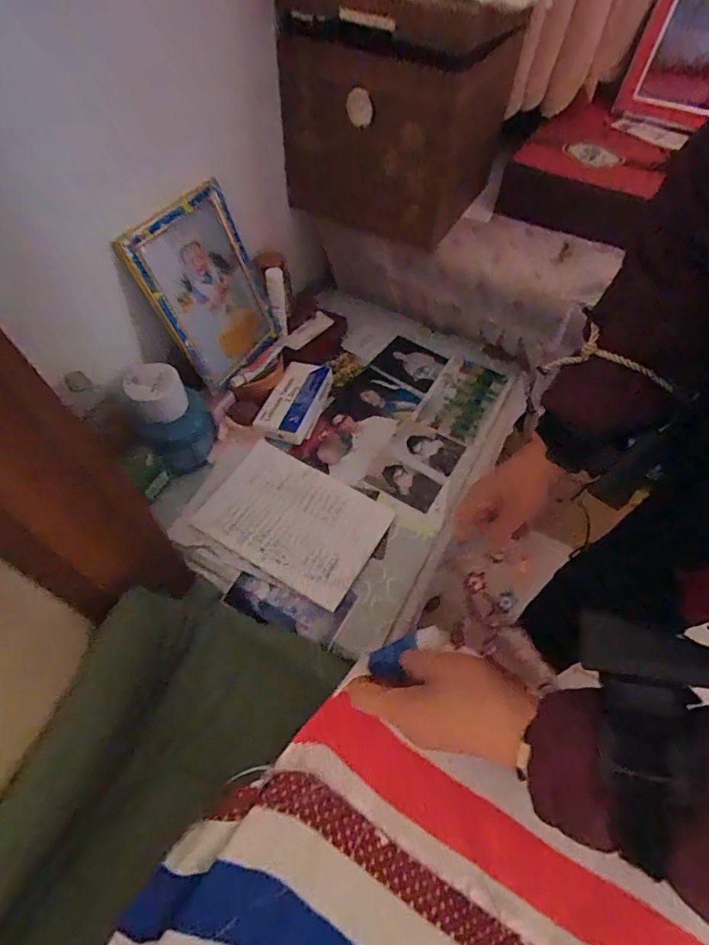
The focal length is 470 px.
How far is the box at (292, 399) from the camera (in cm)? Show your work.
Opposite edges: (325, 365), (284, 441)
True size ~ 11.3 cm
Size in the image = sqrt((325 - 284)**2 + (441 - 365)**2) = 86 px
Distance from the camera = focal length * true size / size in the image = 470 * 11.3 / 86 = 61.8 cm
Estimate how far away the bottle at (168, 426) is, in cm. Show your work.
Opposite edges: (138, 365), (203, 466)
True size ~ 13.6 cm
Size in the image = sqrt((203 - 138)**2 + (466 - 365)**2) = 120 px
Distance from the camera = focal length * true size / size in the image = 470 * 13.6 / 120 = 53.3 cm
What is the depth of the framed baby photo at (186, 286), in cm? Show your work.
Opposite edges: (160, 212), (257, 356)
True size ~ 19.9 cm
Size in the image = sqrt((257 - 160)**2 + (356 - 212)**2) = 174 px
Distance from the camera = focal length * true size / size in the image = 470 * 19.9 / 174 = 53.8 cm
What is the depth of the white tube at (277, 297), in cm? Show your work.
Opposite edges: (272, 267), (283, 336)
True size ~ 9.3 cm
Size in the image = sqrt((283 - 272)**2 + (336 - 267)**2) = 70 px
Distance from the camera = focal length * true size / size in the image = 470 * 9.3 / 70 = 62.4 cm
